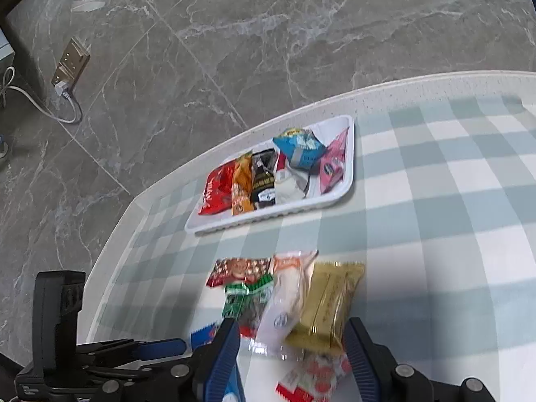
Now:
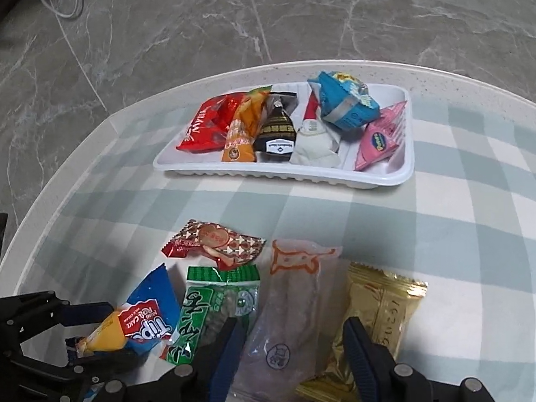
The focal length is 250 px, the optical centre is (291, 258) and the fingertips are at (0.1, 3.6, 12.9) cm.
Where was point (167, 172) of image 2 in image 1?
[196, 233]
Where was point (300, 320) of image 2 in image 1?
[293, 297]
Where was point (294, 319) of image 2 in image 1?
[289, 297]
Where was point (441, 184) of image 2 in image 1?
[385, 180]
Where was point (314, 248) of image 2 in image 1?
[300, 254]
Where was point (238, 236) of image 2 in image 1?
[252, 261]
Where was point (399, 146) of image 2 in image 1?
[343, 167]
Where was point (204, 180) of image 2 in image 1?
[224, 232]
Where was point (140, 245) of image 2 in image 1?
[189, 287]
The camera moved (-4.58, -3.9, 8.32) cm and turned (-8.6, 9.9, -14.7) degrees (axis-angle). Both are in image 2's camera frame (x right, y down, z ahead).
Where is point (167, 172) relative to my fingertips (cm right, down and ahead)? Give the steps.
Match in image 1: (196, 233)
Lens distortion: too large to triangulate
Depth ~ 27.8 cm
Right of the camera ~ -15.9 cm
Down from the camera ~ -11.1 cm
Offset = (right, down, depth) - fingertips = (-15.9, -11.1, 27.8) - (0.1, 3.6, 12.9) = (-16.0, -14.7, 14.9) cm
If I closed now, would that point be between the fingertips? no
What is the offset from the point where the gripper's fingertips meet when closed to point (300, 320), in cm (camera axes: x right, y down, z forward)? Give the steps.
Match in image 1: (293, 297)
Lens distortion: small
Without the rotation = (293, 297) rotated by (8.6, -9.9, 14.7) degrees = (245, 253)
Disparity in y = 253 - 320 = -67 px
Pixels from centre = 253 - 258 = -5 px
Depth = (focal length * move down - pixels from centre * move ahead) / disparity = (250 * (-3.9) - (-5) * 8.32) / (-67) = (-975 - (-41.6)) / (-67) = -933.4 / (-67) = 13.9 cm
Right of the camera ~ 0.6 cm
Down from the camera ~ 3.6 cm
Offset = (right, down, depth) - fingertips = (0.6, 3.6, 13.9) - (0.1, 3.6, 12.9) = (0.5, 0.0, 1.0) cm
If I closed now, would that point be between the fingertips? maybe
